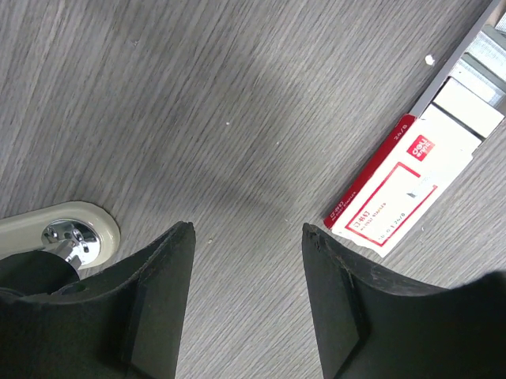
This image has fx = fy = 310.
Query: Tell me how long the box at pixel (428, 149) is, end to end.
Result: 75 mm.
Query: If I'm looking through this camera, how far away is the box at pixel (428, 149)?
Result: 145 mm.
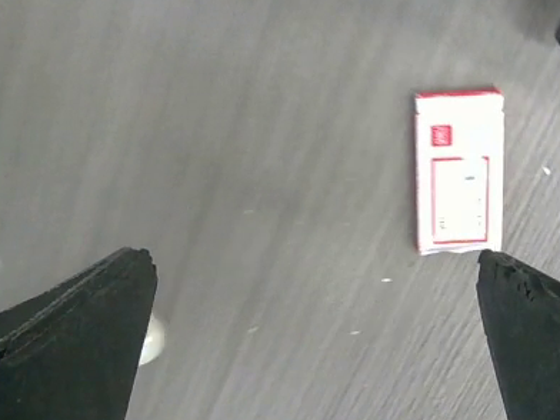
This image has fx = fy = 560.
Query: If I'm looking through this camera, how far away is the box at pixel (459, 123)?
Result: 256 mm.
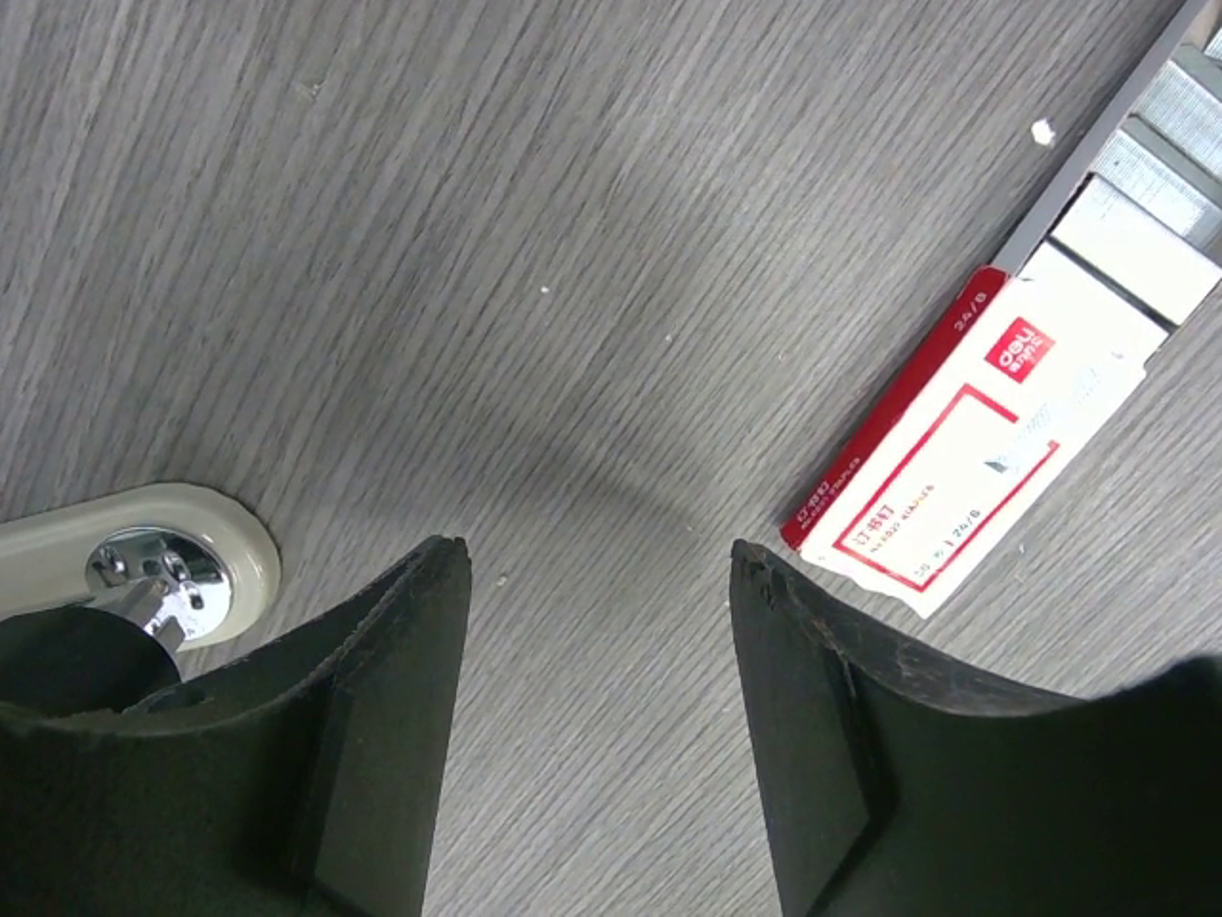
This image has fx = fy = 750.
Query: If I'm looking through this camera, how far away is the box at pixel (1033, 358)?
Result: 143 mm.
